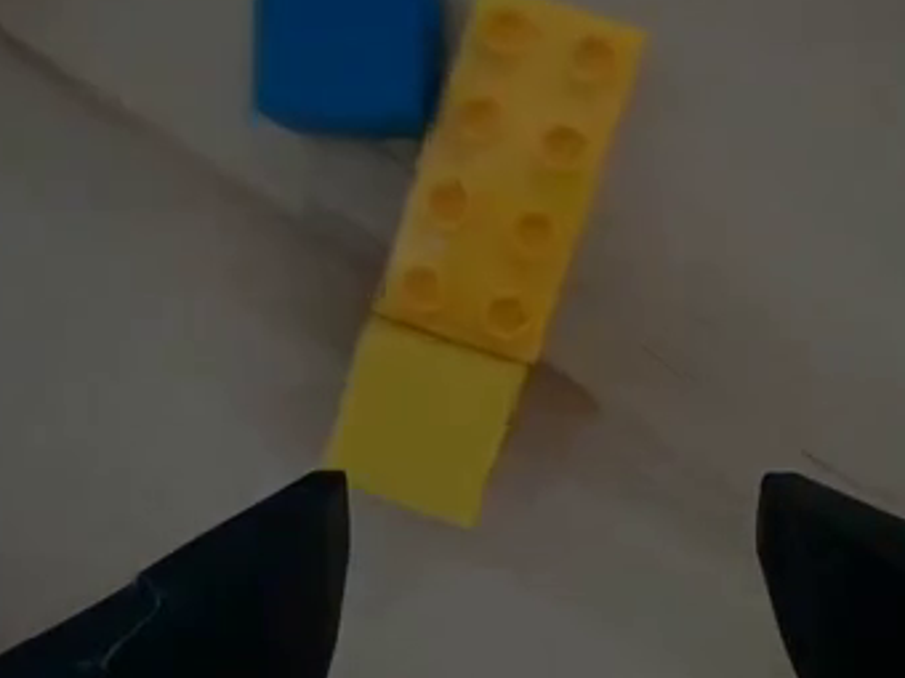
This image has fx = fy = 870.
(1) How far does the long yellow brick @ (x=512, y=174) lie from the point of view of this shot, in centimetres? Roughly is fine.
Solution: 16 cm
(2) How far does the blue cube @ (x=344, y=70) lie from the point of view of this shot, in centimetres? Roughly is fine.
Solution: 15 cm
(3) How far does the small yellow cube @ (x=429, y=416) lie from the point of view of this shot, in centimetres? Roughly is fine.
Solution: 16 cm
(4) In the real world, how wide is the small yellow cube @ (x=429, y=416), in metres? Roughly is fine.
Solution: 0.03 m
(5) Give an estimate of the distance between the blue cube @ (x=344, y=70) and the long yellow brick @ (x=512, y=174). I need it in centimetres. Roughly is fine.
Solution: 3 cm
